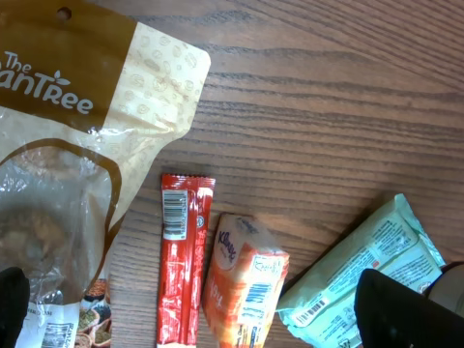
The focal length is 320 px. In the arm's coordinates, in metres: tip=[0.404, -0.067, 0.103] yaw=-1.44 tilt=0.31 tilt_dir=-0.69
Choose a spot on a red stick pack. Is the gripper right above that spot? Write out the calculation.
Red stick pack: at (186, 189)
Where the gripper would land: (147, 186)
Offset right in the picture: about 0.023 m
Offset up in the picture: about -0.001 m
Picture right, in the arm's axes = (cos(yaw), sin(yaw)) = (cos(-1.44), sin(-1.44)) = (0.130, -0.991)
Picture up, in the arm's axes = (-sin(yaw), cos(yaw)) = (0.991, 0.130)
Move = offset right * picture right + offset up * picture up = 0.023 * (0.130, -0.991) + (-0.001) * (0.991, 0.130) = (0.002, -0.023) m
Target = tip + move = (0.404, -0.067) + (0.002, -0.023) = (0.406, -0.090) m
Length of the move = sqrt(0.002^2 + (-0.023)^2) = 0.023 m
Lined up (within 0.02 m)? 0.023 >= 0.02, so no
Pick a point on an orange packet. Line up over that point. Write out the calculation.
Orange packet: at (248, 267)
Where the gripper would land: (147, 186)
Offset right in the picture: about 0.049 m
Offset up in the picture: about -0.035 m
Picture right, in the arm's axes = (cos(yaw), sin(yaw)) = (cos(-1.44), sin(-1.44)) = (0.130, -0.991)
Picture up, in the arm's axes = (-sin(yaw), cos(yaw)) = (0.991, 0.130)
Move = offset right * picture right + offset up * picture up = 0.049 * (0.130, -0.991) + (-0.035) * (0.991, 0.130) = (-0.028, -0.053) m
Target = tip + move = (0.404, -0.067) + (-0.028, -0.053) = (0.376, -0.120) m
Length of the move = sqrt((-0.028)^2 + (-0.053)^2) = 0.060 m
Already lined up (within 0.02 m)? 0.060 >= 0.02, so no
